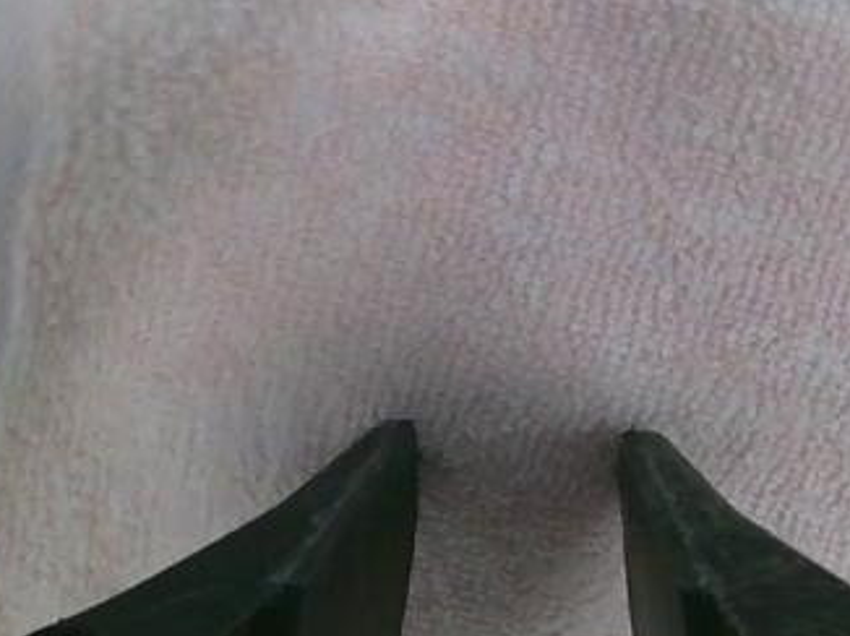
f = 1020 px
Prompt: How much distance separates the camera from the pink towel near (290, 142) (centimeters)? Tell me briefly.
Response: The pink towel sits 13.8 cm from the camera.

Prompt: If you want to line up with the pink towel, is it a left or a right move? Answer in a sentence.
Response: The side of the gripper that the pink towel is on is the left.

